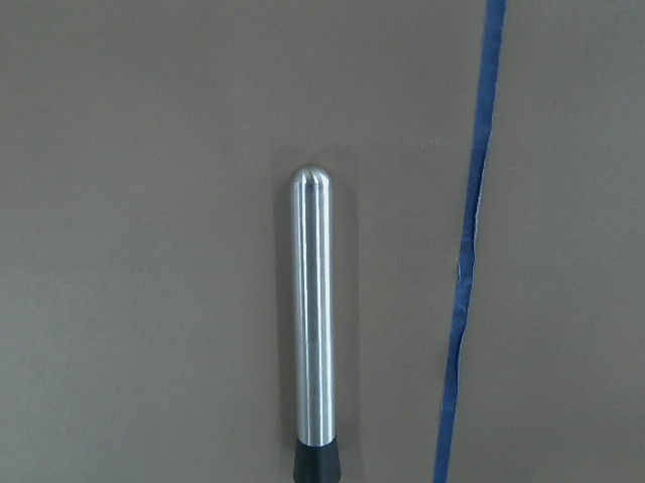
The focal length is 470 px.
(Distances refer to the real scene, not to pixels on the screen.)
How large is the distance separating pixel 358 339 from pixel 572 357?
138mm

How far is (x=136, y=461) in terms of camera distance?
33.6 cm

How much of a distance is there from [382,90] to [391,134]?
24mm

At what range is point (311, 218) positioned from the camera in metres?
0.263

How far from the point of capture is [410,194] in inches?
10.54

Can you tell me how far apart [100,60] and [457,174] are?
202mm

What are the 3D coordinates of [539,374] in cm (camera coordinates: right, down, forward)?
(14.1, 8.5, 30.5)

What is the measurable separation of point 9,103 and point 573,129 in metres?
0.309

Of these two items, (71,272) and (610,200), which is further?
(71,272)

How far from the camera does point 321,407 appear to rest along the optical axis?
0.290 metres

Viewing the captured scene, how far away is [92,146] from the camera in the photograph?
0.263 metres

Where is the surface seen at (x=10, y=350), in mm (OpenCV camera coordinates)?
(-207, 71, 309)

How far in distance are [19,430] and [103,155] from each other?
214 mm

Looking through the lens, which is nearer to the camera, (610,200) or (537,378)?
(610,200)

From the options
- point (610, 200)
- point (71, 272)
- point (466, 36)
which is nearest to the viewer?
point (466, 36)

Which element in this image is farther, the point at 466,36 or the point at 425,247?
the point at 425,247

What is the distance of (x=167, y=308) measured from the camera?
29.5 cm

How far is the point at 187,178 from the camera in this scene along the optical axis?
0.877 feet

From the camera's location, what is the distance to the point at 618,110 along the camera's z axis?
0.251m

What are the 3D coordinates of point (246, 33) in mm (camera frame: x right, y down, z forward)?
(-40, -109, 242)

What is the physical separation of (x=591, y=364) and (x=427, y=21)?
0.769 ft

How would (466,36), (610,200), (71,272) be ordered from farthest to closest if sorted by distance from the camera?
(71,272), (610,200), (466,36)

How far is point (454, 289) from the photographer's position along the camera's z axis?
286 millimetres
